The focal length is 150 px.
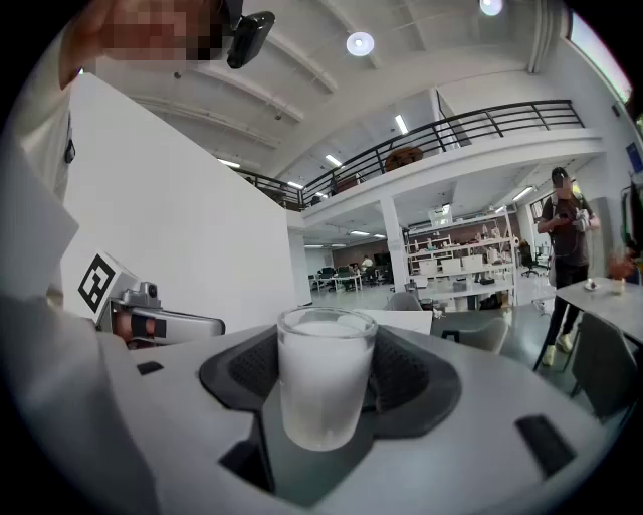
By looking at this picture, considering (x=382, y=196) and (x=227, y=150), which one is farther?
(x=227, y=150)

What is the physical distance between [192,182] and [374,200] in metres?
2.979

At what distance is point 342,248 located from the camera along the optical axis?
808.0cm

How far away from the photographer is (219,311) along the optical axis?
3.557 feet

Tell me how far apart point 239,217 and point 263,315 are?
1036mm

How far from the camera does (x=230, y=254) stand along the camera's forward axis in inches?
50.39

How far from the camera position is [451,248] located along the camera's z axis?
2.216 meters

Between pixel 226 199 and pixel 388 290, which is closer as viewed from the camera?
pixel 226 199

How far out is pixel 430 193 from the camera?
3.208m

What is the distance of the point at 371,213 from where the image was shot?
4462 mm

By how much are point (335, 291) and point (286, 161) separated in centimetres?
597.4

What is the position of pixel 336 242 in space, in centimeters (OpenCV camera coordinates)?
(55.7, -65.5, 748.0)

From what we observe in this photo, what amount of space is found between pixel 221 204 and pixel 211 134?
5.623 m

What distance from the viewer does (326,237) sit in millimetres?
6900

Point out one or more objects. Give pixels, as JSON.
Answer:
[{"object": "frosted glass cup", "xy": [325, 393]}, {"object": "person", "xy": [569, 241]}]

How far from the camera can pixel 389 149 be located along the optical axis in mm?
2855

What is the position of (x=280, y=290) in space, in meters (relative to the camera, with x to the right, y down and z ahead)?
(-0.512, 0.397, 1.717)

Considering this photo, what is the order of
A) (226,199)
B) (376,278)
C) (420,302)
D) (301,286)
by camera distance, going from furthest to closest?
(376,278) > (301,286) > (420,302) > (226,199)
